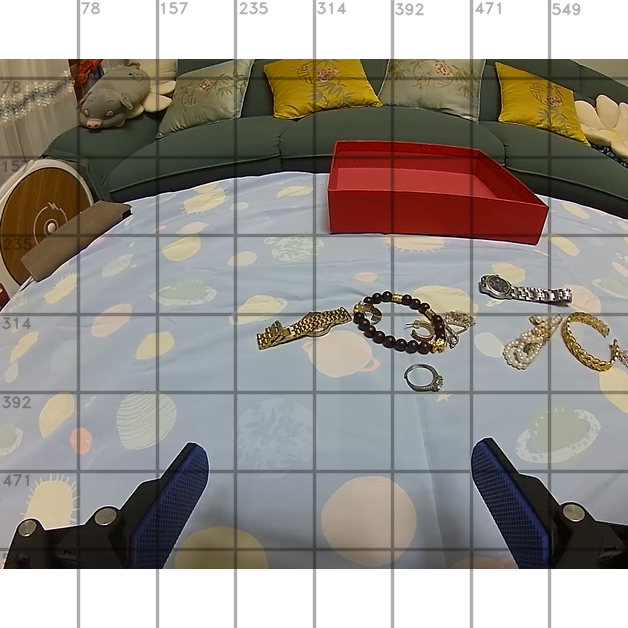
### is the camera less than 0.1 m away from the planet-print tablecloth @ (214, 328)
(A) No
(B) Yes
A

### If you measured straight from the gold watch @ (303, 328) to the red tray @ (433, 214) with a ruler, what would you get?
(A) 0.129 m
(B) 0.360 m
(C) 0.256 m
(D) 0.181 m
D

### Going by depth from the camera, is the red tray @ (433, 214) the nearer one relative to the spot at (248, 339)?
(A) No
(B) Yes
A

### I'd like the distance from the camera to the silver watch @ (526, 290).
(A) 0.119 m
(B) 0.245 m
B

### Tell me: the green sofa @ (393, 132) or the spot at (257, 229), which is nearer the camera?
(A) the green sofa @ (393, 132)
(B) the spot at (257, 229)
B

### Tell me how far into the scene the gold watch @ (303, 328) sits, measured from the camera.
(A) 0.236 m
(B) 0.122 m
A

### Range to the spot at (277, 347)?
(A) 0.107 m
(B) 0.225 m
B

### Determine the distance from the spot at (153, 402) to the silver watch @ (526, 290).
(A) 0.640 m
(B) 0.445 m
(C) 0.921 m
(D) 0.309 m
D

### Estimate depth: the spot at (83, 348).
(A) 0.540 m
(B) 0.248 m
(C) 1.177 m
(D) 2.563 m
B

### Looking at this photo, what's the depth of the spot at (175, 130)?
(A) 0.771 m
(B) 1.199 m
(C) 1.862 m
B

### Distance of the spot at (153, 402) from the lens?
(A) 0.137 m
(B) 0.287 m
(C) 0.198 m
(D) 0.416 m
C

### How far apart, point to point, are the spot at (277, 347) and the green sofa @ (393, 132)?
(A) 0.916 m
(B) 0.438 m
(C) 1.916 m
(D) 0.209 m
A

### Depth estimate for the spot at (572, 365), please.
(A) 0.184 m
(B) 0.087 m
A

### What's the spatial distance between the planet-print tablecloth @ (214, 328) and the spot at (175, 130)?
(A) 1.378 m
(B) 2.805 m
A

